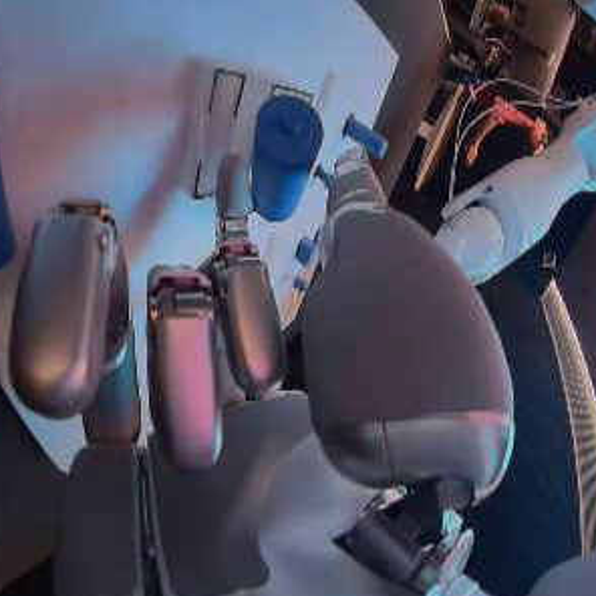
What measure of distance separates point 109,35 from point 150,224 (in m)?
0.079

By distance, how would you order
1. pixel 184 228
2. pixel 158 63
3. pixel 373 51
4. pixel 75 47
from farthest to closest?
1. pixel 373 51
2. pixel 184 228
3. pixel 158 63
4. pixel 75 47

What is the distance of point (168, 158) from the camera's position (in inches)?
4.49

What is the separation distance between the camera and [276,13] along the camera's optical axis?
0.111 metres

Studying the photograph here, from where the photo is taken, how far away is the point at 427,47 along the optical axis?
34.8cm

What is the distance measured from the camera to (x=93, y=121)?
0.075 metres

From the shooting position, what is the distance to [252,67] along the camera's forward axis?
0.122 metres

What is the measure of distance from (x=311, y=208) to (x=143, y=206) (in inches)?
7.53

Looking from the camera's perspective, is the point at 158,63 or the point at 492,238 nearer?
the point at 158,63

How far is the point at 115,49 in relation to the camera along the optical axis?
66 mm

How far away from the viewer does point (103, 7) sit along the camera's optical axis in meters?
0.053

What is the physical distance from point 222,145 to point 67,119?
77 millimetres

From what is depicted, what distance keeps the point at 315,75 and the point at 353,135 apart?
0.253 feet

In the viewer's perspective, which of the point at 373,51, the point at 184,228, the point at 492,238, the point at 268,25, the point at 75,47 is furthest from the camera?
the point at 492,238

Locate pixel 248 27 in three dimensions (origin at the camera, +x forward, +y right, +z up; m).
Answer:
(0.104, -0.024, 0.107)

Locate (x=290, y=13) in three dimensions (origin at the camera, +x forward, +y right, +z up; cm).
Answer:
(11.8, -0.3, 12.9)

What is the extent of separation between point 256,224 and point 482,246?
1.005 feet

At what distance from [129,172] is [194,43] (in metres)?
0.055

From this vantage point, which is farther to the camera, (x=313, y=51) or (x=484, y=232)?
(x=484, y=232)

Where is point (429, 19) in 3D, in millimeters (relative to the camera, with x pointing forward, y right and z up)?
(293, 211, 330)

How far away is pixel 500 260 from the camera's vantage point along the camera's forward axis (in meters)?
0.336

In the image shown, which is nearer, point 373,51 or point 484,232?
point 373,51

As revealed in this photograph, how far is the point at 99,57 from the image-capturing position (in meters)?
0.063
